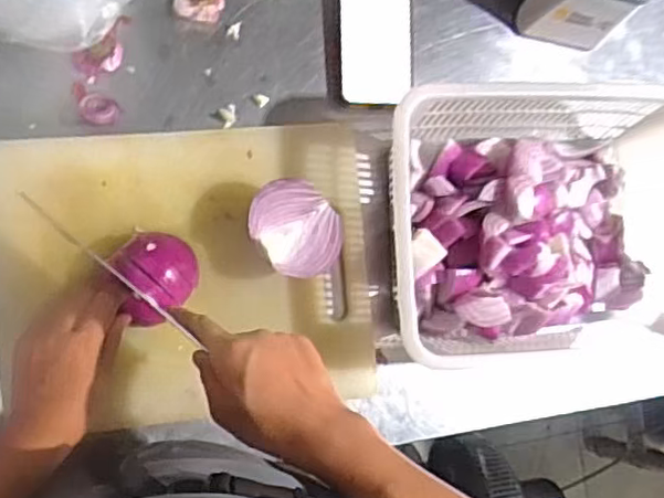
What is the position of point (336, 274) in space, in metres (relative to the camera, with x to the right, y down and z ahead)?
(0.001, 0.028, 0.717)

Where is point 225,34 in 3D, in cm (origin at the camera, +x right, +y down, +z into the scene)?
(-10.7, -20.3, 69.3)

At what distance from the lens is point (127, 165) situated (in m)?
0.64

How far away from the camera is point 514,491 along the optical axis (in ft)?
3.98

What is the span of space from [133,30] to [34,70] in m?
0.10

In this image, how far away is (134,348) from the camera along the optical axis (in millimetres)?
622

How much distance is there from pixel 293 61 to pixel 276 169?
11.1 cm

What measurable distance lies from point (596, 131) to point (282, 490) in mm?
544

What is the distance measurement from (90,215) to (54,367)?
0.560ft

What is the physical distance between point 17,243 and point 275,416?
0.30 meters

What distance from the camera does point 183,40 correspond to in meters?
0.68

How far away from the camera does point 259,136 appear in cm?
68.5

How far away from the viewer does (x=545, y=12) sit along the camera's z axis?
0.75 meters

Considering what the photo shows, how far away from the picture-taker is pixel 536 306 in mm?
740

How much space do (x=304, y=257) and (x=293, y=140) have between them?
122mm

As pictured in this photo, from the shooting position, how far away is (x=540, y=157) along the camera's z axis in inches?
29.16

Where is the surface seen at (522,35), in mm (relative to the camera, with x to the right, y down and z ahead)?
(184, -210, 776)

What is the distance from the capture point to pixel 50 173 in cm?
61.6
